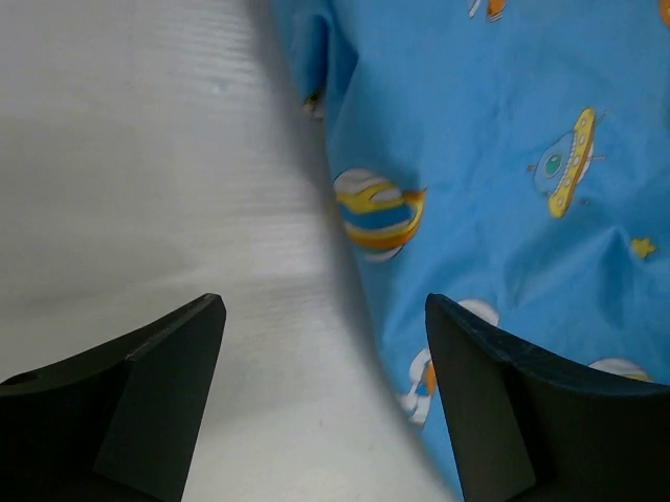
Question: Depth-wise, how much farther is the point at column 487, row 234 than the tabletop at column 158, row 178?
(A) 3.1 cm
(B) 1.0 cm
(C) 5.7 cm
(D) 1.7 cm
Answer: C

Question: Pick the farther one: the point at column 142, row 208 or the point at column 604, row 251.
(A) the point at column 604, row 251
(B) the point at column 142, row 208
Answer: A

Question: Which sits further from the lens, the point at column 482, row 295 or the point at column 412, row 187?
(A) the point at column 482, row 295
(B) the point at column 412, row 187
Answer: A

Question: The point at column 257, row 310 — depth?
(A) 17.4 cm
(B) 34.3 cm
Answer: A

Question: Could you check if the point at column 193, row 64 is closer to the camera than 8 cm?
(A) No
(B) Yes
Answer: A

